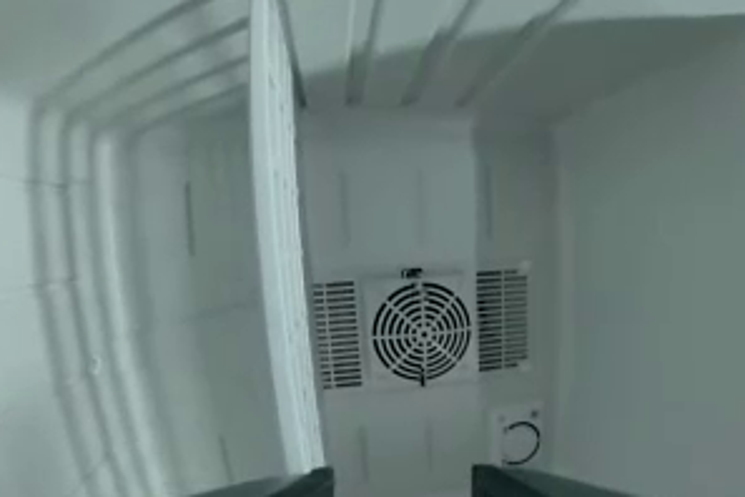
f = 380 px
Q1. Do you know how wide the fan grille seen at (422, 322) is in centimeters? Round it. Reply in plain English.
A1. Maybe 8 cm.

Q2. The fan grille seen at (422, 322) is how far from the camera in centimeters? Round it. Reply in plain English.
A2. Depth: 31 cm.

